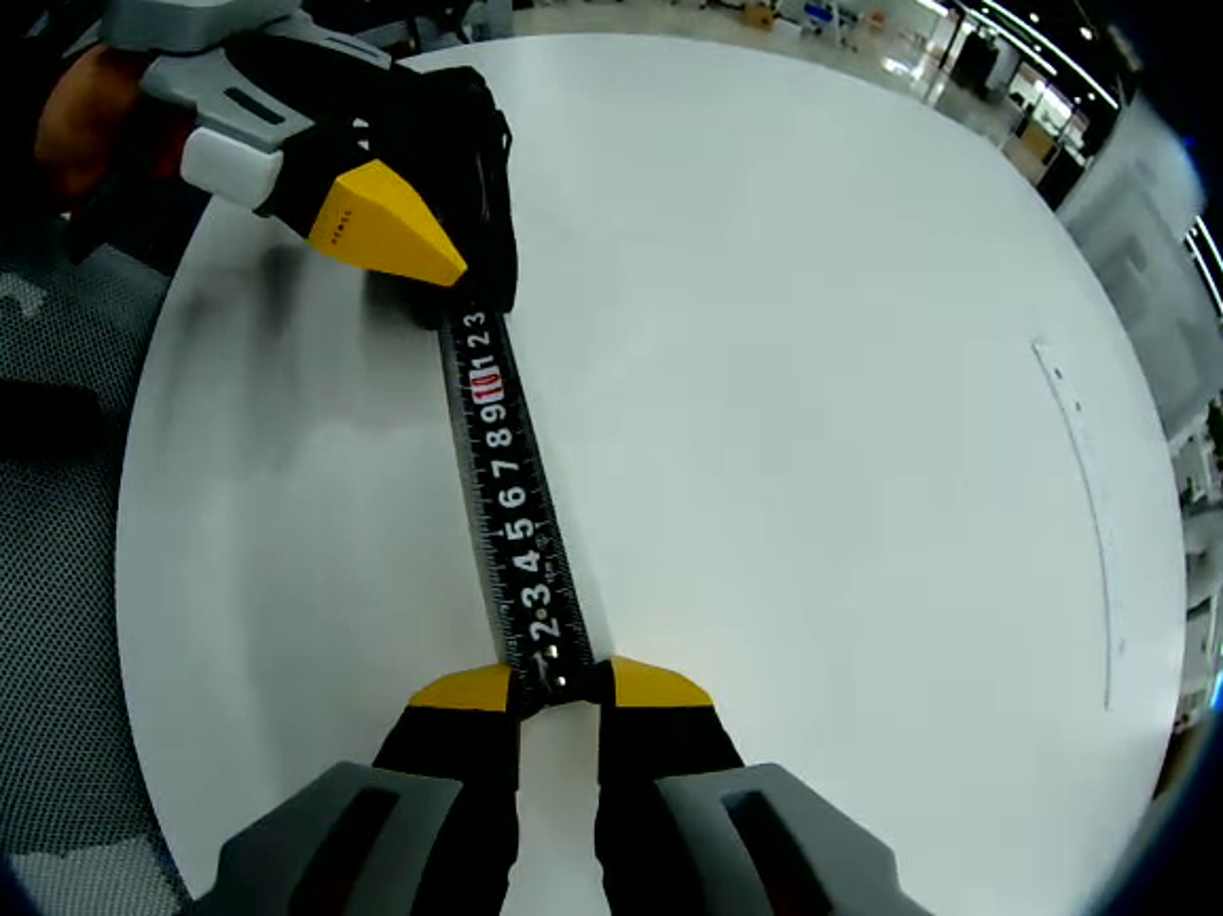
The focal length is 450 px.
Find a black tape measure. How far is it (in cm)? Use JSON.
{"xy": [517, 536], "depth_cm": 11.8}
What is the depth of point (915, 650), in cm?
12.3
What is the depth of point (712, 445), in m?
0.153
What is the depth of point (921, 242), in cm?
20.6
